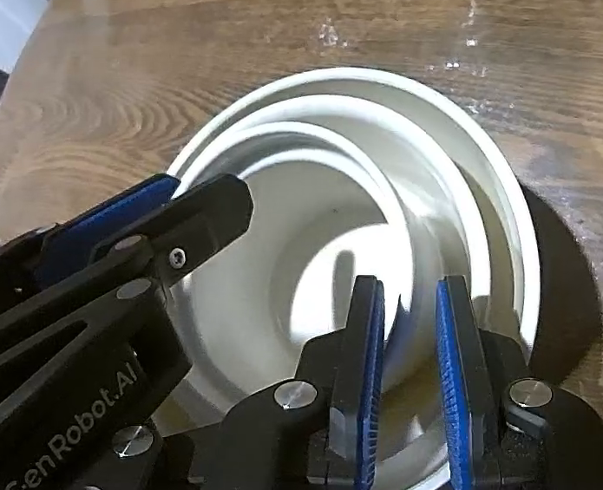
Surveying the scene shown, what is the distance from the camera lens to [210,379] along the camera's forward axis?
0.154 metres

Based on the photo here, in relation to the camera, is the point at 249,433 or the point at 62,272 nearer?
the point at 249,433

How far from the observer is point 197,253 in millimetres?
133

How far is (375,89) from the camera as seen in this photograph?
157mm

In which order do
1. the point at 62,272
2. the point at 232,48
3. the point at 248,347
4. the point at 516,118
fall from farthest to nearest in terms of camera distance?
1. the point at 232,48
2. the point at 516,118
3. the point at 248,347
4. the point at 62,272

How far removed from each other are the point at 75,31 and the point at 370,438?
418 millimetres

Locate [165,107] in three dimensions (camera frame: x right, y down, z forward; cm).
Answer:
(-8.1, -7.6, 29.8)

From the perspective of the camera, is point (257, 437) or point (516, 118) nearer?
point (257, 437)

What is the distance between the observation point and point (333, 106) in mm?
153

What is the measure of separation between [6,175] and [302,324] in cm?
32.6

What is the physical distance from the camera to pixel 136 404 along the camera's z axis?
94 millimetres

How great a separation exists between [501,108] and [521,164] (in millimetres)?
26

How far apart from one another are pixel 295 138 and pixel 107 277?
0.067 m

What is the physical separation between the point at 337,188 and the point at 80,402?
0.103 meters

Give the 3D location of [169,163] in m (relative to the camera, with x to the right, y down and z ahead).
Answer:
(-0.073, -0.042, 0.283)

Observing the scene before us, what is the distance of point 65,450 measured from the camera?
0.250 feet

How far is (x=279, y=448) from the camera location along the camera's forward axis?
74 mm

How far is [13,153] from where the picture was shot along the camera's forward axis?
38.9 cm

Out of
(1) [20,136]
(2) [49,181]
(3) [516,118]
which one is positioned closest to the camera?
(3) [516,118]

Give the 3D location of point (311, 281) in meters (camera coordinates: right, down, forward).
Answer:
(0.003, 0.012, 0.179)

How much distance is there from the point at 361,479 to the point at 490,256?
7.8 centimetres

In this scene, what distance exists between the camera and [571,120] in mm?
180

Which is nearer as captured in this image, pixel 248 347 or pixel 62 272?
pixel 62 272
